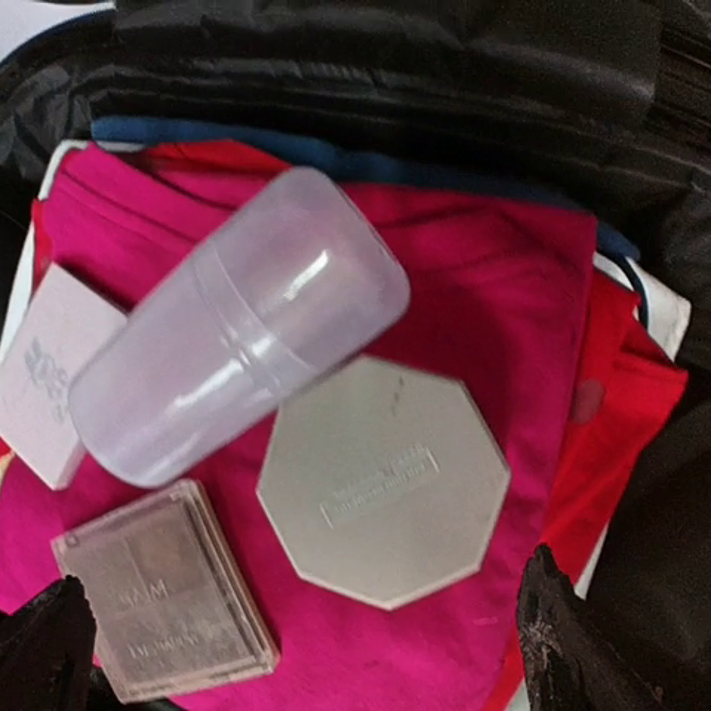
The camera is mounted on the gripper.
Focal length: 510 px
<question>Turn this photo 90° to the right: does the beige octagonal compact at x=381, y=482 end up below or above the square brown compact at x=165, y=591?</question>
<answer>Below.</answer>
<question>To help a person at the camera spot the square brown compact at x=165, y=591, should I tell them it's right or left of the beige octagonal compact at x=381, y=482?</question>
<answer>Left.</answer>
